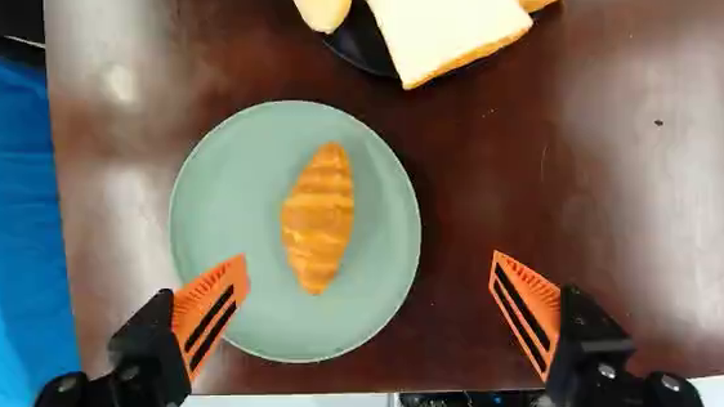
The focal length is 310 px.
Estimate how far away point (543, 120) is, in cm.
28.4
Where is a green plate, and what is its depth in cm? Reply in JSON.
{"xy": [232, 186], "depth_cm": 31.4}
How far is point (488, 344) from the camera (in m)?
0.298
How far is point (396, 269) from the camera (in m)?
0.292
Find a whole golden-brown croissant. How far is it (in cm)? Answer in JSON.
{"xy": [318, 209], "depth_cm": 26.8}
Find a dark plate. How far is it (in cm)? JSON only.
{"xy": [356, 41], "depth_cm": 29.6}
